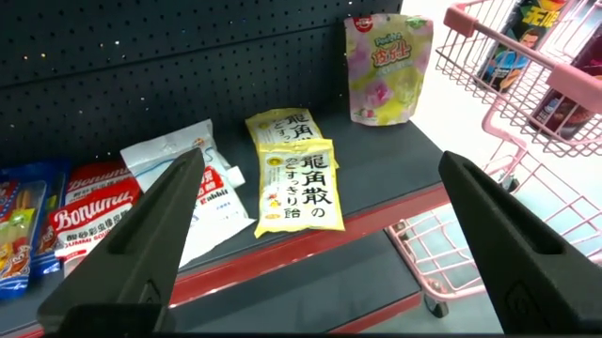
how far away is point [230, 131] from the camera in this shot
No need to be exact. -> 617 millimetres.
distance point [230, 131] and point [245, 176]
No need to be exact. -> 132 millimetres.
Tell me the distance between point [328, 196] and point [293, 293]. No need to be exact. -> 414 millimetres.
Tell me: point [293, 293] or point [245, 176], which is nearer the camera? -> Point [245, 176].
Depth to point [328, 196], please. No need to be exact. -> 477 millimetres.
